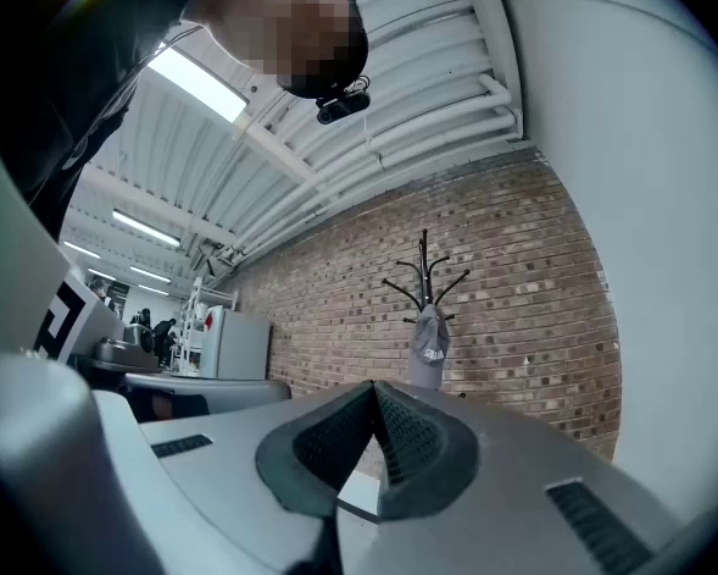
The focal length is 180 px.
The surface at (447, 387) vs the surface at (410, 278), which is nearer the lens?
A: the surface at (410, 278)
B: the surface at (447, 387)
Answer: B: the surface at (447, 387)
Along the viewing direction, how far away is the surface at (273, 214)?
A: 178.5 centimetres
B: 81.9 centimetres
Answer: A: 178.5 centimetres
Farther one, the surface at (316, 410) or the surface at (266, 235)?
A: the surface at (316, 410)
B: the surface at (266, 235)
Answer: B: the surface at (266, 235)
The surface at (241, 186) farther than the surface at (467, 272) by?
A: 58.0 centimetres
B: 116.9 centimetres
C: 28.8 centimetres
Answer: B: 116.9 centimetres
